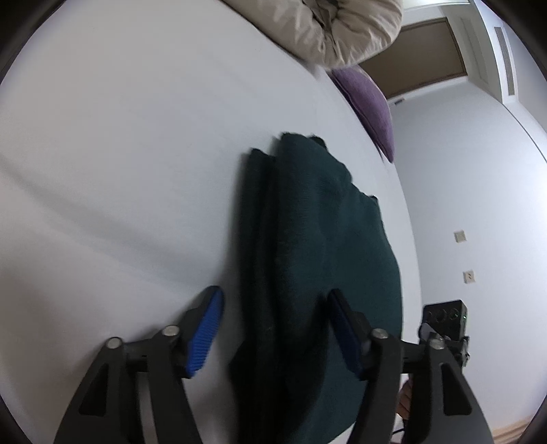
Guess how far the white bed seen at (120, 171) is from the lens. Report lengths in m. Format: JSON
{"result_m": 0.072}
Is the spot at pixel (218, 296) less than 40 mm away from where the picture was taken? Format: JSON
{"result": false}
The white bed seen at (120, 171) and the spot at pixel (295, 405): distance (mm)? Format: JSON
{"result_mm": 142}
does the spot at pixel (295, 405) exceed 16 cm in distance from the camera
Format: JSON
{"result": false}
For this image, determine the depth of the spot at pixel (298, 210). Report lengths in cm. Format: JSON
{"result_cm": 11.7}
